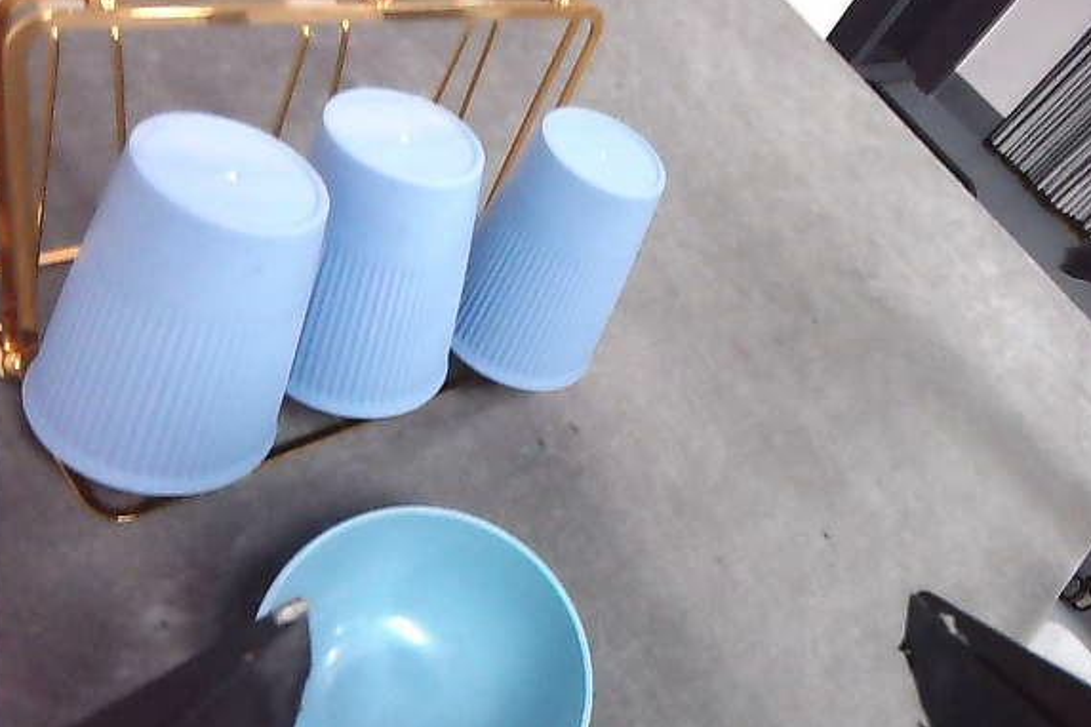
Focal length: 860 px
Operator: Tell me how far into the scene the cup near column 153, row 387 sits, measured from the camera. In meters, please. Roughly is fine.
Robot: about 0.27m
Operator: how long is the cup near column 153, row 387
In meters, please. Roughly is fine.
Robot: about 0.13m
